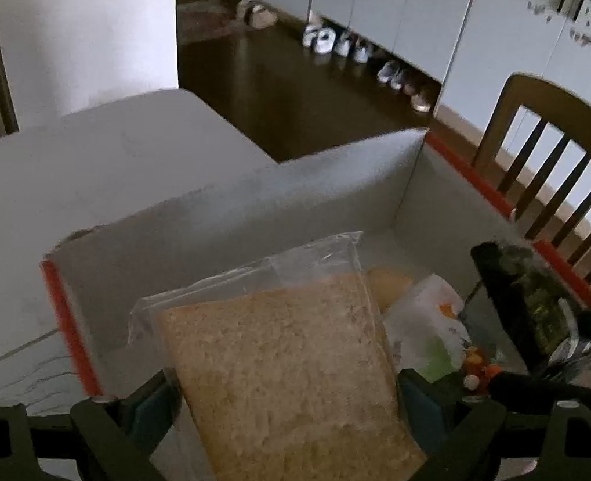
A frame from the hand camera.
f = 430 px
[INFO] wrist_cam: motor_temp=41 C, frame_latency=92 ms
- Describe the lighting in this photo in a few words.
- Dim and muted
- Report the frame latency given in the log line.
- The frame latency is 92 ms.
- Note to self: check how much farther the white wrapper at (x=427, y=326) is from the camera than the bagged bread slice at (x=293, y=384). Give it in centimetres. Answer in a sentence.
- The white wrapper at (x=427, y=326) sits 10.7 centimeters further back.
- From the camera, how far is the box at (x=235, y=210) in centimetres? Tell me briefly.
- 26.2 centimeters.
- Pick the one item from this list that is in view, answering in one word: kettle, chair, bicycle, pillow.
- Chair
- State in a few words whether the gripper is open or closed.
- Open, around the packet
